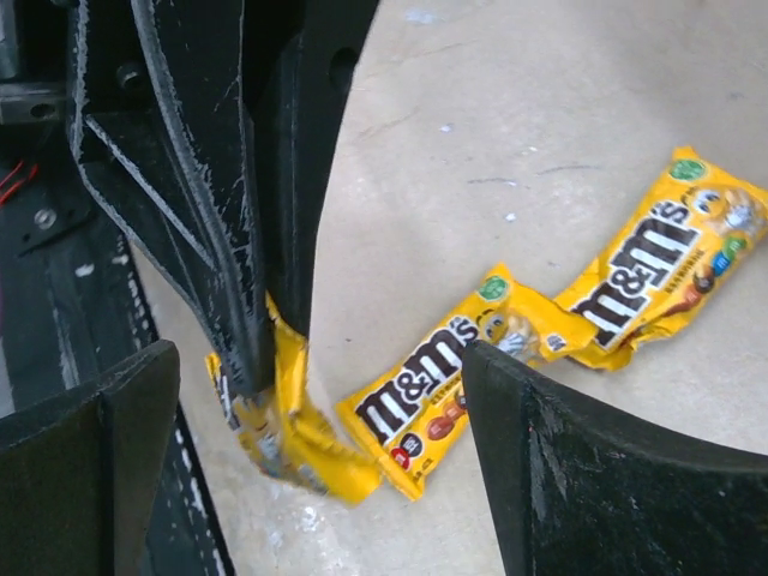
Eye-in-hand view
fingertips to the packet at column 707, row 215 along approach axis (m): 0.107
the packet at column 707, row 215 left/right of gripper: right
